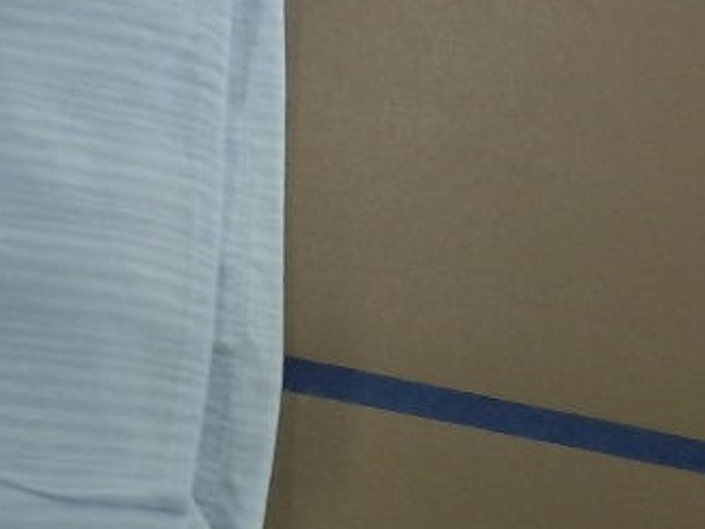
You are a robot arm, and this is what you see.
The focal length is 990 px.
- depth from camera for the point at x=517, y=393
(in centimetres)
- 29.2 centimetres
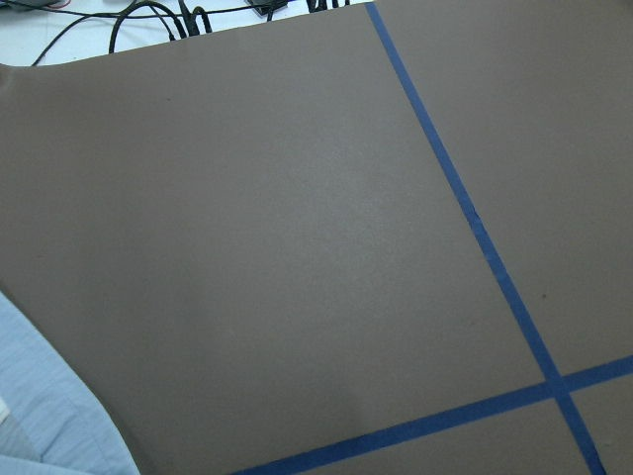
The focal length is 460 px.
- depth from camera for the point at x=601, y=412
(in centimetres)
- 27.8 centimetres
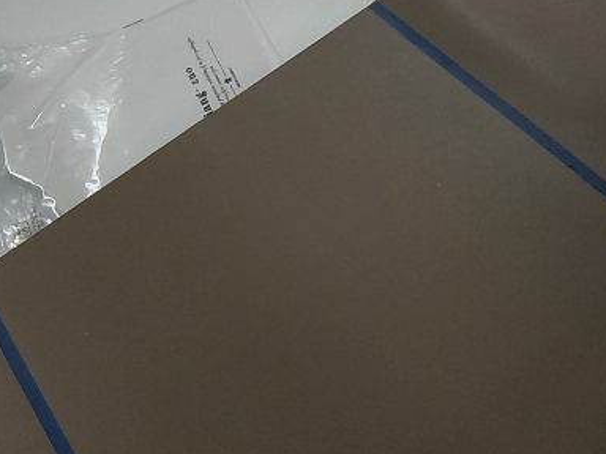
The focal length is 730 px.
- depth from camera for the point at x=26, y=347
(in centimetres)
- 53.3 centimetres
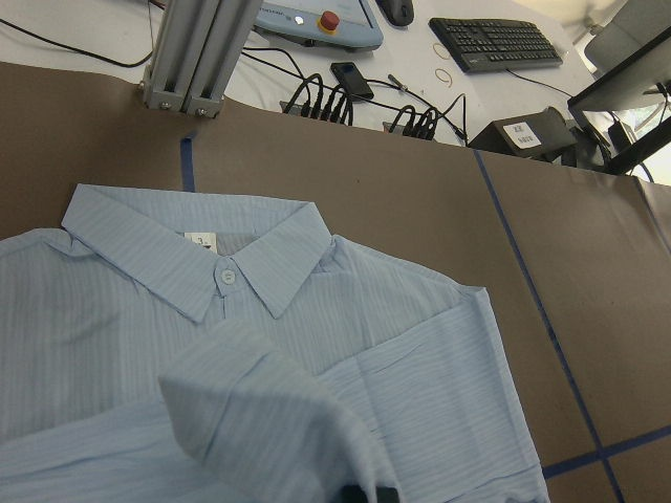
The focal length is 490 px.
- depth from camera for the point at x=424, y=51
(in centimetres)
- 96.2 centimetres
